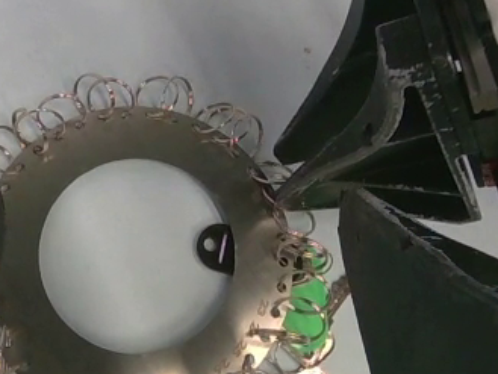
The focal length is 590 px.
### Would moving the black tag at (217, 249) a bit to the left, as the camera sees it, bring it sideways closer to the green tags at (305, 306)?
no

### Would nudging the green tags at (305, 306) rightward in the camera's view give it more room from the black tag at (217, 249)?
yes

